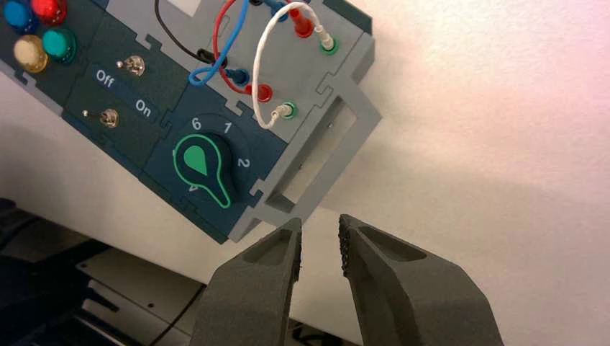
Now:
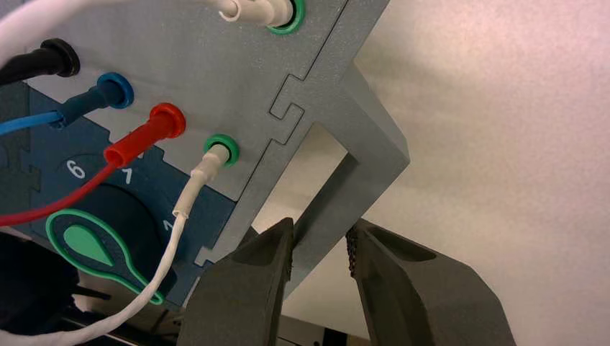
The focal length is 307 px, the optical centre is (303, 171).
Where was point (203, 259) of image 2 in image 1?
[256, 189]
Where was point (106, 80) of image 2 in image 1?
[239, 70]
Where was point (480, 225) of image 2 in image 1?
[439, 217]
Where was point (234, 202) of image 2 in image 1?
[287, 143]
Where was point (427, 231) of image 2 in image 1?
[403, 222]
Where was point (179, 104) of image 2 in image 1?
[271, 85]
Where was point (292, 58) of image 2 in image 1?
[329, 64]
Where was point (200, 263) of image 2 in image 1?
[253, 193]
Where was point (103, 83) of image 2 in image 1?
[237, 71]
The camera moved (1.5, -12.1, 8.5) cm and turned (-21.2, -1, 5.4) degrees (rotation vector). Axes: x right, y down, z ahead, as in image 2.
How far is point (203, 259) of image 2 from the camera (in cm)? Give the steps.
Same point in image 1: (256, 189)
Lens distortion: small
With the camera's turn undone = (256, 189) rotated by (21.2, 1, -5.4) degrees = (256, 77)
Disparity in y = 77 − 259 = -182 px
Pixels from centre = 77 − 171 = -94 px
Depth = (focal length × move down − pixels from centre × move ahead) / disparity = (307 × (-12.1) − (-94) × 8.5) / (-182) = (-3714.7 − (-799)) / (-182) = -2915.7 / (-182) = 16.0 cm
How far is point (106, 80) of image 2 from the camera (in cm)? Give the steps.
Same point in image 1: (239, 70)
Lens distortion: small
With the camera's turn undone = (239, 70) rotated by (21.2, 1, -5.4) degrees = (214, -72)
Disparity in y = -72 − 80 = -152 px
Pixels from centre = -72 − 171 = -243 px
Depth = (focal length × move down − pixels from centre × move ahead) / disparity = (307 × (-12.1) − (-243) × 8.5) / (-152) = (-3714.7 − (-2065.5)) / (-152) = -1649.2 / (-152) = 10.8 cm
